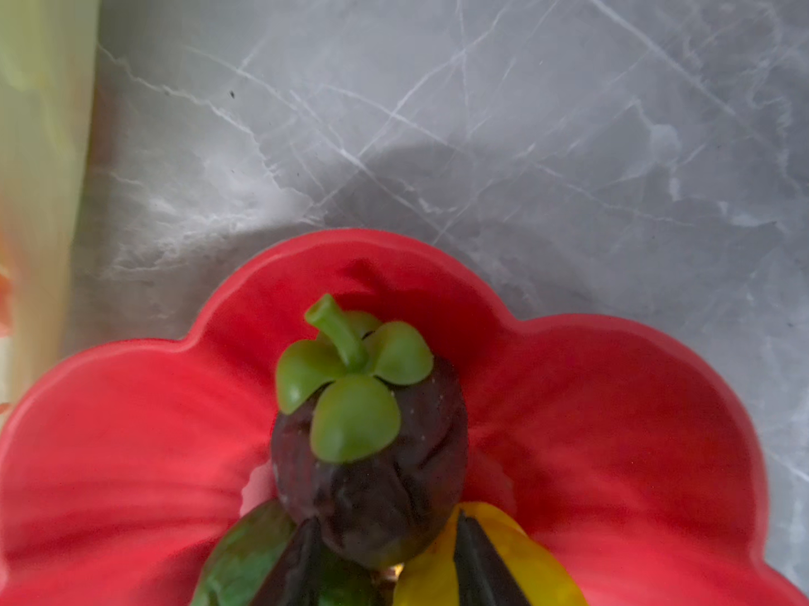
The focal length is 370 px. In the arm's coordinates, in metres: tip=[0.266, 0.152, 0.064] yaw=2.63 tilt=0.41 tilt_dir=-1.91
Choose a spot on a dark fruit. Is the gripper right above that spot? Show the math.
Dark fruit: pixel (370, 480)
Spot straight below the gripper: (378, 541)
Offset right in the image ≈ -0.001 m
Offset up in the image ≈ 0.019 m
Image right, in the arm's axes = (cos(yaw), sin(yaw)) = (cos(2.63), sin(2.63)) = (-0.872, 0.490)
Image up, in the arm's axes = (-sin(yaw), cos(yaw)) = (-0.490, -0.872)
Move = offset right × image right + offset up × image up = -0.001 × (-0.872, 0.490) + 0.019 × (-0.490, -0.872) = (-0.008, -0.017) m
Target = tip + move = (0.266, 0.152) + (-0.008, -0.017) = (0.258, 0.135) m
Distance to move = √((-0.008)² + (-0.017)²) = 0.019 m
Lined up (within 0.02 m)? 0.019 < 0.02, so yes
